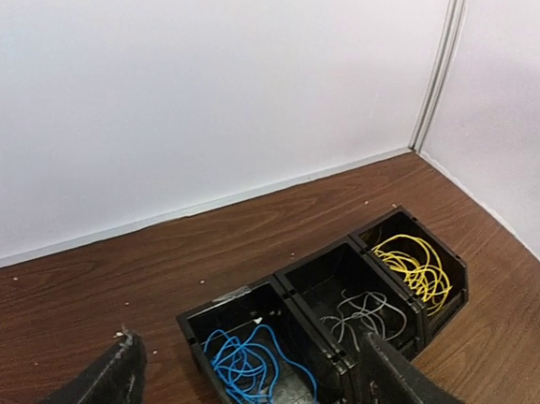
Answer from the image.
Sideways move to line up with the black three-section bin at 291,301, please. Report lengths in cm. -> right 4.3
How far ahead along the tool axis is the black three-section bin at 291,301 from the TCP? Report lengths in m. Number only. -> 0.182
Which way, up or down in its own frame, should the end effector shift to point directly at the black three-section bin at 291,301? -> down
